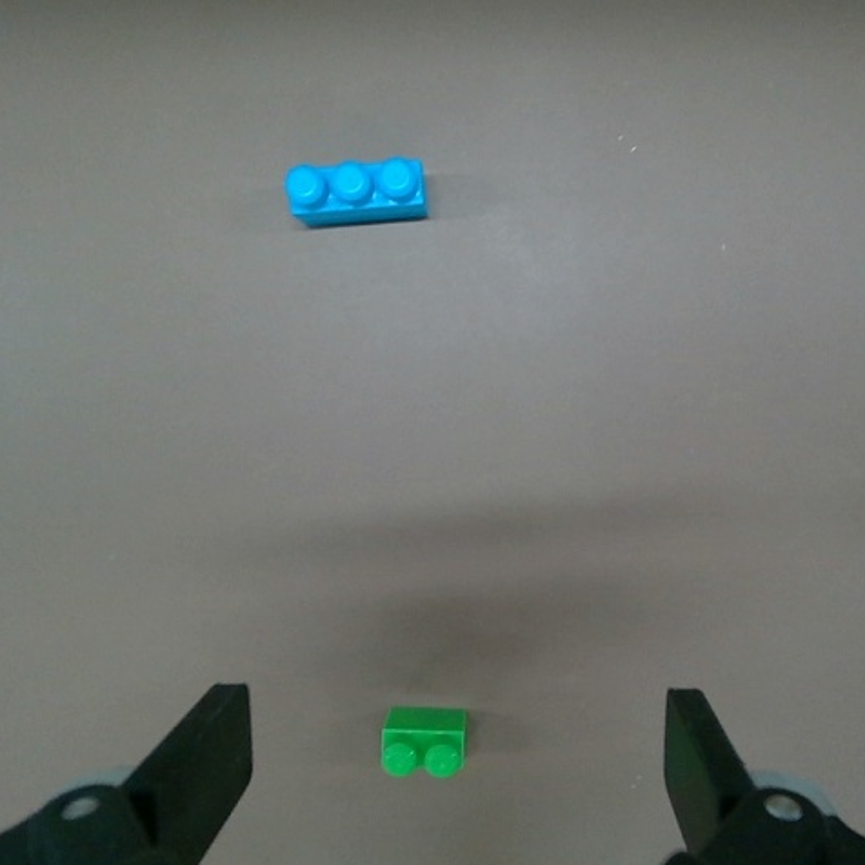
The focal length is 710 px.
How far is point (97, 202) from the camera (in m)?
0.528
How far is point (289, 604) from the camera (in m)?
0.563
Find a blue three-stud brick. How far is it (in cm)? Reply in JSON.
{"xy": [340, 193], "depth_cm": 48.7}
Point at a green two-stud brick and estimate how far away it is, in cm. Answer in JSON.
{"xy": [420, 736], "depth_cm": 54.3}
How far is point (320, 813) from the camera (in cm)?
58.2
